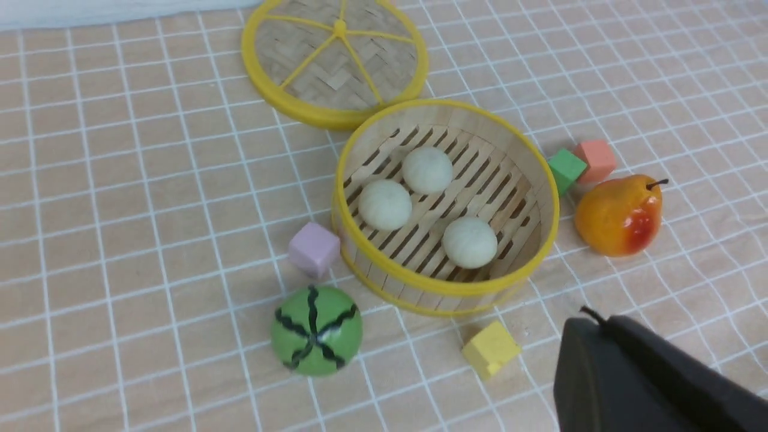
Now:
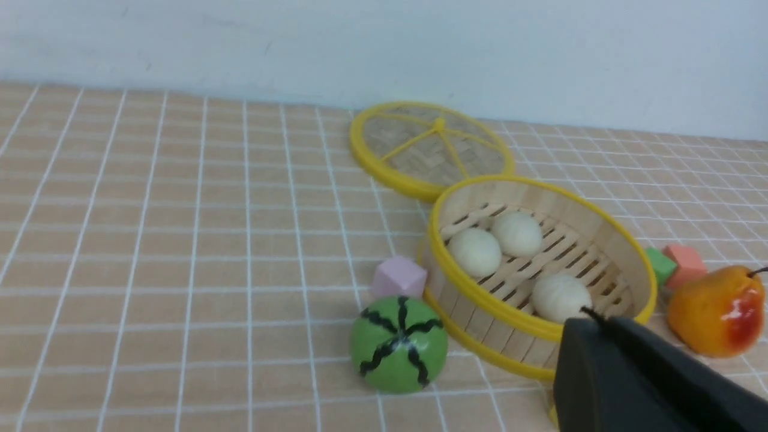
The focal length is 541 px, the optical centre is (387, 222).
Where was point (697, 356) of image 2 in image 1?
[600, 257]
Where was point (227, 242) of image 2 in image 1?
[133, 233]
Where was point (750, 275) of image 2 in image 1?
[650, 186]
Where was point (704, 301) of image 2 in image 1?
[605, 215]
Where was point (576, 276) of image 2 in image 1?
[487, 202]
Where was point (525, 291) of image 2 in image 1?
[437, 233]
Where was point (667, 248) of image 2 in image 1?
[579, 147]
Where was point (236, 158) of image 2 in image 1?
[120, 116]
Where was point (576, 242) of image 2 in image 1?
[489, 158]
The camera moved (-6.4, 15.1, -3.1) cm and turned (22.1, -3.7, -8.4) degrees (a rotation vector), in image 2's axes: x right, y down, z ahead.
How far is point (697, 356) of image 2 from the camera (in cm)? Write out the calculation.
Match in image 1: (600, 257)
Lens distortion: small
Without the rotation = (600, 257) rotated by (-22.1, 3.7, 8.4) degrees = (646, 528)
Parallax in y = 528 - 356 = 172 px
Pixels from centre = 528 - 222 = 306 px
Depth = (focal length * move down - pixels from centre * move ahead) / parallax = (541 * 15.1 - 306 * (-3.1)) / 172 = (8169.1 - (-948.6)) / 172 = 9117.7 / 172 = 53.0 cm
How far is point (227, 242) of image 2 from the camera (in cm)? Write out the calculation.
Match in image 1: (133, 233)
Lens distortion: small
Without the rotation = (133, 233) rotated by (-22.1, 3.7, 8.4) degrees = (144, 412)
Parallax in y = 412 - 242 = 170 px
Pixels from centre = 412 - 222 = 190 px
Depth = (focal length * move down - pixels from centre * move ahead) / parallax = (541 * 15.1 - 190 * (-3.1)) / 170 = (8169.1 - (-589)) / 170 = 8758.1 / 170 = 51.5 cm
